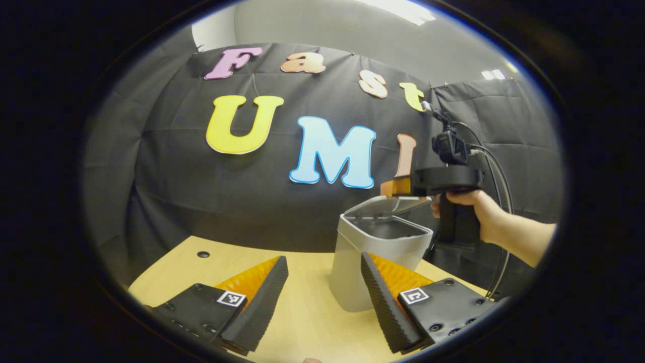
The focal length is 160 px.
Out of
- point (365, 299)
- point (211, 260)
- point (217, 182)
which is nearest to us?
point (365, 299)

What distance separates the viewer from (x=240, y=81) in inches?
23.87

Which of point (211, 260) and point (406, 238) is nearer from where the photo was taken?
point (406, 238)

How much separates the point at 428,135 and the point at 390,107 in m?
0.372

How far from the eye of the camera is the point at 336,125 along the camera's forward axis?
746 millimetres

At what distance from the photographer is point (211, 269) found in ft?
1.355

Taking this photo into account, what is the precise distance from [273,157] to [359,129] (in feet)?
1.480

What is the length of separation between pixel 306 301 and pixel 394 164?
838 mm

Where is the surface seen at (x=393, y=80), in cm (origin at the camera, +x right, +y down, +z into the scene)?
(53.3, -87.4, 85.2)

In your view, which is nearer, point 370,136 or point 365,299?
point 365,299

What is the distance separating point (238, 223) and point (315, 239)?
378 millimetres

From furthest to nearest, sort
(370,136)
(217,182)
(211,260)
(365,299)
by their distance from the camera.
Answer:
(370,136) > (217,182) > (211,260) > (365,299)

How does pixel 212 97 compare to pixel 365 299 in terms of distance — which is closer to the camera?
pixel 365 299

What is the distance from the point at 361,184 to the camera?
75.6cm

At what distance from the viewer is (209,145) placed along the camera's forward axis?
0.600 metres

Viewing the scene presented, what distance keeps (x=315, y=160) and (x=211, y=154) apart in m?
0.493

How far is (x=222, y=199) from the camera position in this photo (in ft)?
2.097

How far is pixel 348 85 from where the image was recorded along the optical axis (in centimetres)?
76.3

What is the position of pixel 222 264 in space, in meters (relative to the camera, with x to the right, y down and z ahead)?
(-0.380, 0.351, 0.472)

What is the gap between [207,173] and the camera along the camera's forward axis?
610 millimetres

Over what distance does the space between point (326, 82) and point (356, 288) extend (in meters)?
1.021

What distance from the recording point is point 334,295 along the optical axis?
1.313 feet

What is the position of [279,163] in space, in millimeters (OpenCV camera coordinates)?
(-182, -113, 692)
